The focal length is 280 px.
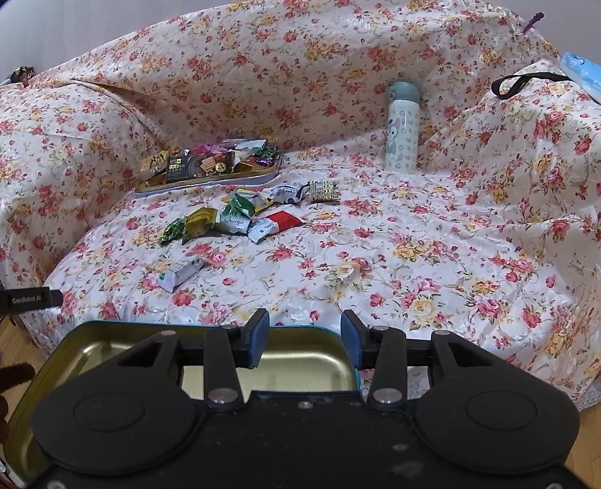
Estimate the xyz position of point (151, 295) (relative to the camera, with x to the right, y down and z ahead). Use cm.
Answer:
(-17.3, 5.4, 27.5)

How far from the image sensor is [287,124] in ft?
1.925

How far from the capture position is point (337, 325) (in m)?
0.238

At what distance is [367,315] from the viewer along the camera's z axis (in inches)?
9.65

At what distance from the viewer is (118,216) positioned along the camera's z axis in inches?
18.03

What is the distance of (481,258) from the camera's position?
0.937ft

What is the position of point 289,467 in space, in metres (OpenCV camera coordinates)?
(-0.003, 0.038, 0.037)

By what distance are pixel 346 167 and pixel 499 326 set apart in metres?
0.434

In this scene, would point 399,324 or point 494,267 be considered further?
point 494,267

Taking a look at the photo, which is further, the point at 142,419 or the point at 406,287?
the point at 406,287

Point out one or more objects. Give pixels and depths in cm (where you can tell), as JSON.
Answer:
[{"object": "pale patterned bottle", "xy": [402, 128], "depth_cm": 48.1}, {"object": "black strap", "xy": [522, 82], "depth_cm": 30.8}, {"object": "gold tin tray", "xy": [109, 342], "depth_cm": 24.1}, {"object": "blue pack", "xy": [582, 73]}]

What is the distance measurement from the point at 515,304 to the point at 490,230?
0.121 meters

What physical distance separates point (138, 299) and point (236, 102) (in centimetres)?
46.3

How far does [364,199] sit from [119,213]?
0.463m

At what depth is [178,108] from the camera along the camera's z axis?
0.562m

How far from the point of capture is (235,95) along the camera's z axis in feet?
1.728

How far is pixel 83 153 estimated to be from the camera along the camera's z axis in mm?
396

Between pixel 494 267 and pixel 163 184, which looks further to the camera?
pixel 163 184
